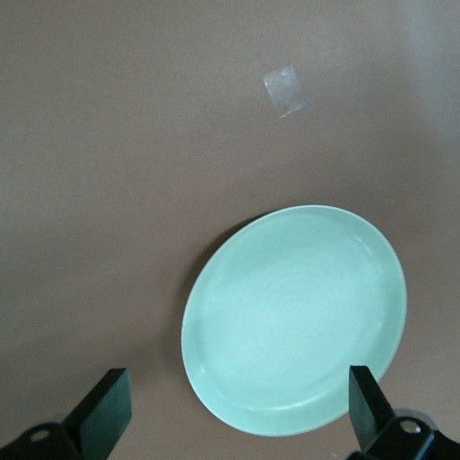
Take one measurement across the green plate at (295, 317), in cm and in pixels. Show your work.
Real span ≈ 18.8 cm
Edge pixels: (204, 406), (382, 233)
Span in pixels = sqrt((382 - 204)^2 + (406 - 233)^2) = 248 px
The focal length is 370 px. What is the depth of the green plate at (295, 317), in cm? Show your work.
Depth = focal length * real span / span in pixels = 370 * 18.8 / 248 = 28.0 cm
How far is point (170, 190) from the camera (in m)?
0.25
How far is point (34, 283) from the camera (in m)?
0.23
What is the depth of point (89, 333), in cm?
24.5
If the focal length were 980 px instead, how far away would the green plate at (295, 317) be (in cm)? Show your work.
Depth = focal length * real span / span in pixels = 980 * 18.8 / 248 = 74.3 cm
